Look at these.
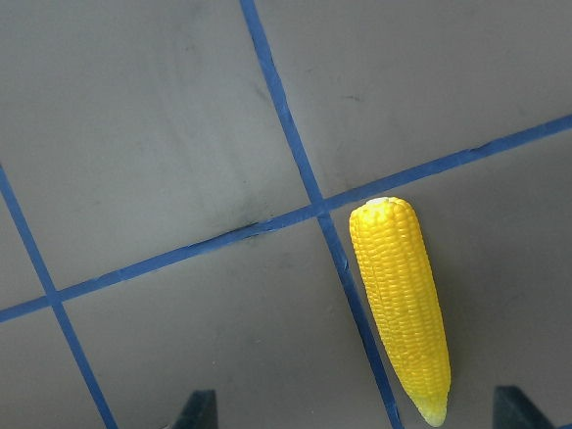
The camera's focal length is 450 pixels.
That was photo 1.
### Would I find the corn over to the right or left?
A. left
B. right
B.

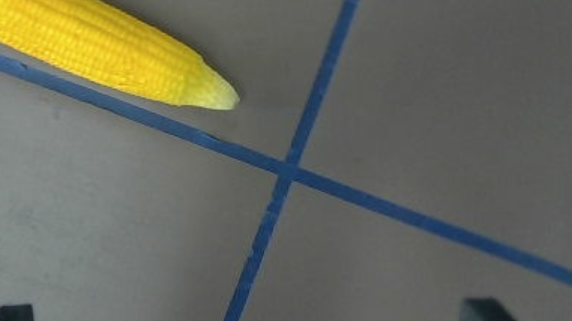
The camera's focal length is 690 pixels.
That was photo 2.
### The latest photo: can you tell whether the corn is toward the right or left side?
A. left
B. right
A.

